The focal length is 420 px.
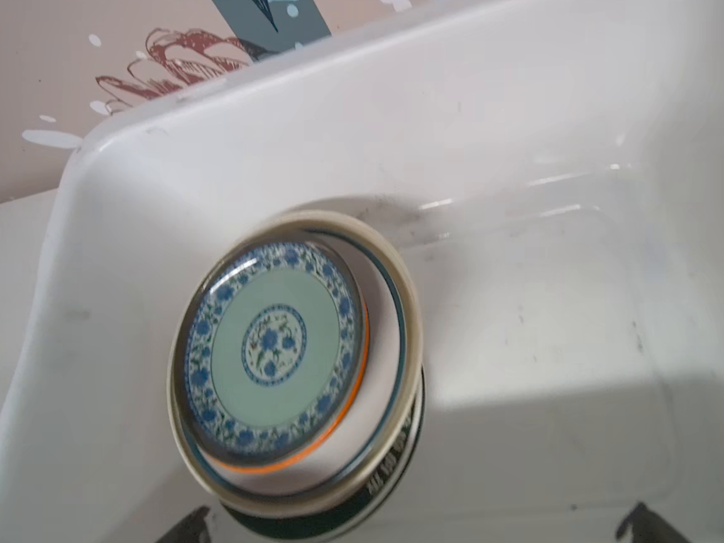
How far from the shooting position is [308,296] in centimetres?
30.9

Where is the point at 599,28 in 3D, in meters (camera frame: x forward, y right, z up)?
(0.230, 0.136, 0.130)

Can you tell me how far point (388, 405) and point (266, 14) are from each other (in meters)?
0.346

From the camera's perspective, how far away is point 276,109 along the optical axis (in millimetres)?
294

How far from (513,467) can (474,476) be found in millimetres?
27

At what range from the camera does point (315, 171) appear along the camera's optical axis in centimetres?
34.0

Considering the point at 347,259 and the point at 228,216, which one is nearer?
the point at 347,259

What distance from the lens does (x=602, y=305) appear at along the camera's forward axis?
27.7 cm

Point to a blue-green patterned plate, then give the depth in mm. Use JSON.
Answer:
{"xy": [271, 349], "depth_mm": 311}

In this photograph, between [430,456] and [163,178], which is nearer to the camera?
[430,456]

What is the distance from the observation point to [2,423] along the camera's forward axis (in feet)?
0.829

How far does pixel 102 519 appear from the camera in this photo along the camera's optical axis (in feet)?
0.908

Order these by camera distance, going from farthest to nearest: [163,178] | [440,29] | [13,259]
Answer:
[13,259]
[163,178]
[440,29]

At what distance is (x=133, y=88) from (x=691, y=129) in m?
0.515

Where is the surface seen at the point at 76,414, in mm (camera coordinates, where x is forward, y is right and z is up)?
(279, -169, -82)

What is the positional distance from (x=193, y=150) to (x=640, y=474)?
360mm

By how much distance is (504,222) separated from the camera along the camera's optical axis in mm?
331

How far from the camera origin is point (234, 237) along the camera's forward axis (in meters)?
0.397
